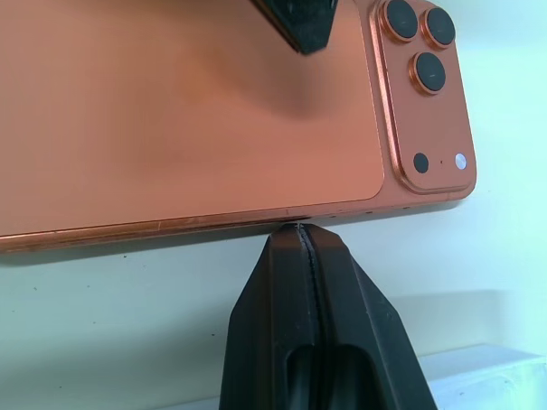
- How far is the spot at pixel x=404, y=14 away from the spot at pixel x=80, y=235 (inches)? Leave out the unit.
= 4.7
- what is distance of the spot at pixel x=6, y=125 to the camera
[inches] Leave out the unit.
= 2.8
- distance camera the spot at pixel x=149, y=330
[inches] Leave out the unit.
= 3.5
